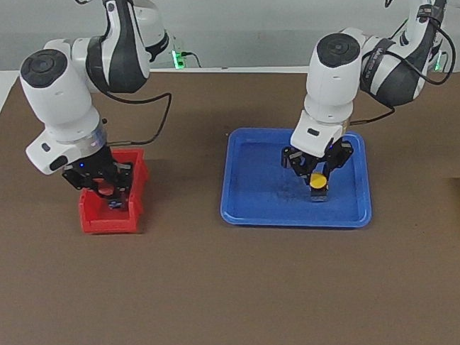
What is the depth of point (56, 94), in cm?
65.2
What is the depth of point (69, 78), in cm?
66.2
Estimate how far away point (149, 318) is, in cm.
84.7
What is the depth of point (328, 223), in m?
0.95
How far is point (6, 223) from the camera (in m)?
0.95
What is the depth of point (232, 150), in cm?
105.9
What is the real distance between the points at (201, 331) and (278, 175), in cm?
38.4
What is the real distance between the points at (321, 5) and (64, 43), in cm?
127.2
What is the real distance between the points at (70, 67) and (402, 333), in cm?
75.2
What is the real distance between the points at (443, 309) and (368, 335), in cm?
16.1
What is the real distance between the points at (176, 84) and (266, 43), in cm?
82.9
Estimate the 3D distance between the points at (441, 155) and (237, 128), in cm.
51.6
